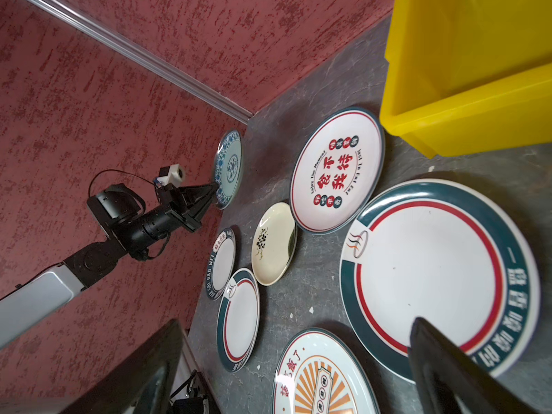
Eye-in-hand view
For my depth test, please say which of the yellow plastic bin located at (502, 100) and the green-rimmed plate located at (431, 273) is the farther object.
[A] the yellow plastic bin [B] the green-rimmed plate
[B] the green-rimmed plate
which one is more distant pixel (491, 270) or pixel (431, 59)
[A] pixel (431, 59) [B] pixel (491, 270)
[A] pixel (431, 59)
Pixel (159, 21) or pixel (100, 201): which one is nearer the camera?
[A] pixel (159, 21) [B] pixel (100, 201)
[B] pixel (100, 201)
